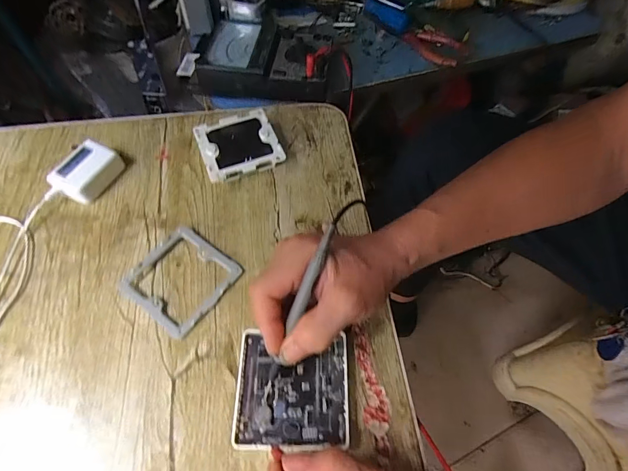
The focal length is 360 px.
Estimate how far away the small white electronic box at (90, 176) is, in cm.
39.0
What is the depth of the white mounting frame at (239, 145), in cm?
40.3
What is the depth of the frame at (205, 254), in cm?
34.0
